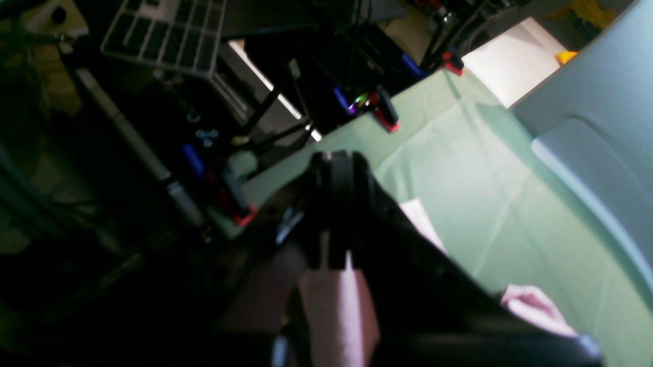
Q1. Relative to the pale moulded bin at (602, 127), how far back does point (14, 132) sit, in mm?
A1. 417 mm.

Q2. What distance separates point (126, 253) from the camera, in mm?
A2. 981 mm.

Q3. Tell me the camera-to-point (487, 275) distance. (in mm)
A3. 463 mm.

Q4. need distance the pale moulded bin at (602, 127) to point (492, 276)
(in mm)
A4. 483 mm.

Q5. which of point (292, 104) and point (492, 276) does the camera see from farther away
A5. Point (292, 104).

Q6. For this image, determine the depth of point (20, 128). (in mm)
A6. 1059 mm.

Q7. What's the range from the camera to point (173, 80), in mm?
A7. 967 mm.

